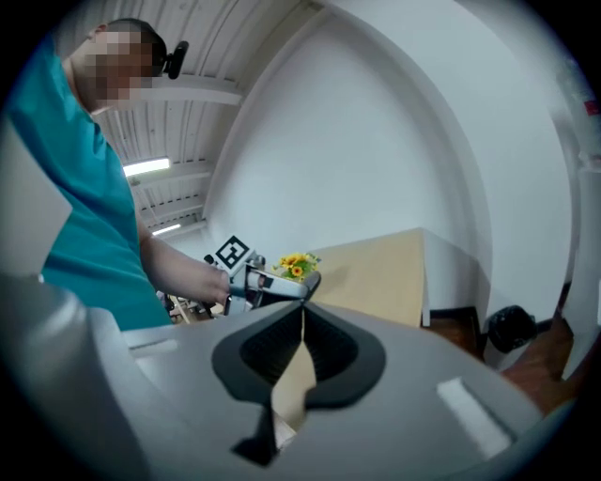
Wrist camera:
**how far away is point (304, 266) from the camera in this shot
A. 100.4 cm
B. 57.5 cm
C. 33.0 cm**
B.

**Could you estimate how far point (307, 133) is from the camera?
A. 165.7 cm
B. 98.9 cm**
B.

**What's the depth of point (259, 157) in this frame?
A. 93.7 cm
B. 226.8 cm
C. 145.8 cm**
C.

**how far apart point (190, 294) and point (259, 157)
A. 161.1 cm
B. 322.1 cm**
A.

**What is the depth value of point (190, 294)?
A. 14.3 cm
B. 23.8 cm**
B.

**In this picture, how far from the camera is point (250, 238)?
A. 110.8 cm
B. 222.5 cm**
B.

